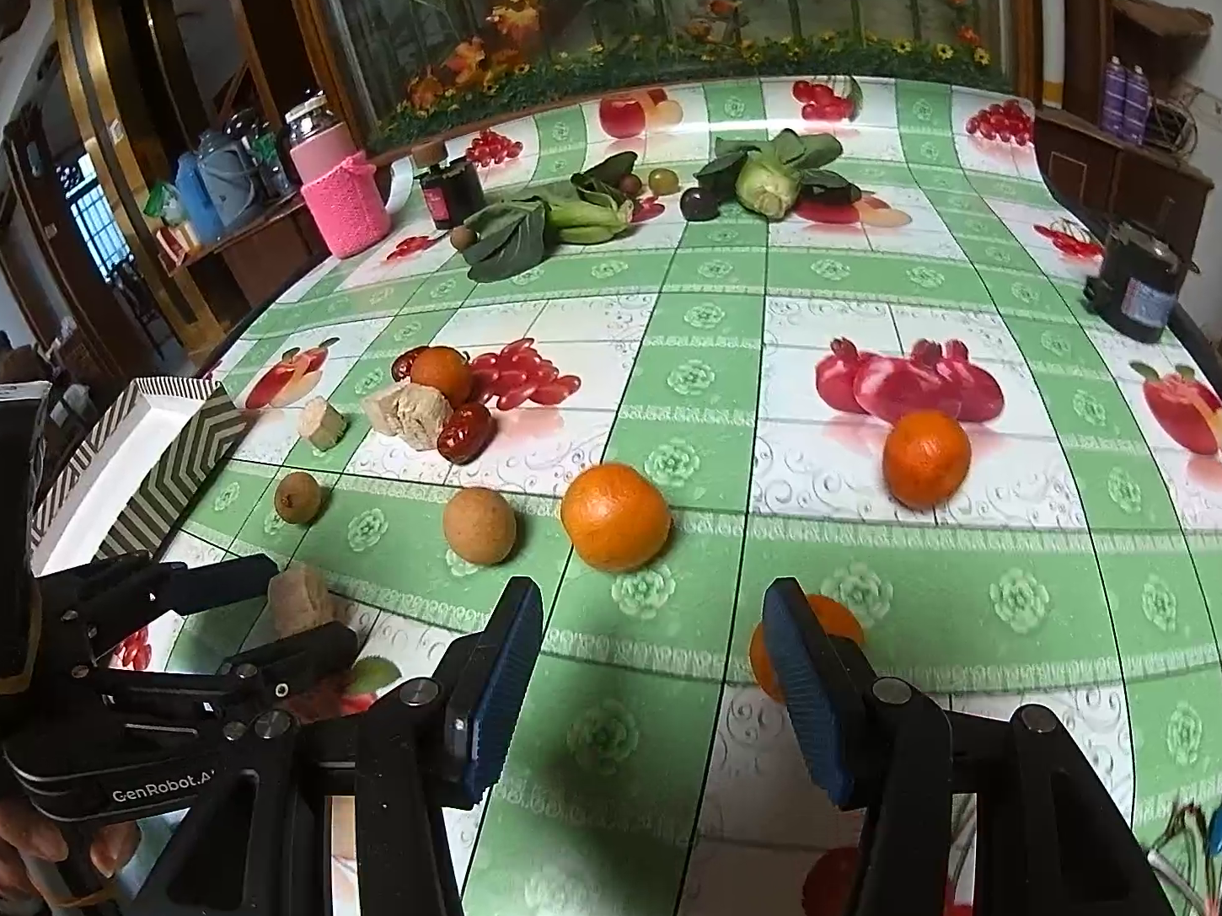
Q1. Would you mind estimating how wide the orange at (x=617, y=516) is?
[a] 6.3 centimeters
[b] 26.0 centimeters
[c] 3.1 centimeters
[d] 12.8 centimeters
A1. c

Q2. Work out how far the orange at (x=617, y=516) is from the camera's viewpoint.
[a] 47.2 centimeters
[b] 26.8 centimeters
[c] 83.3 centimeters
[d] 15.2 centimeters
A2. d

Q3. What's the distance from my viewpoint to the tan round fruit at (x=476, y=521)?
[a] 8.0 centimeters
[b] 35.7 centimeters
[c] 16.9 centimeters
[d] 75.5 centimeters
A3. c

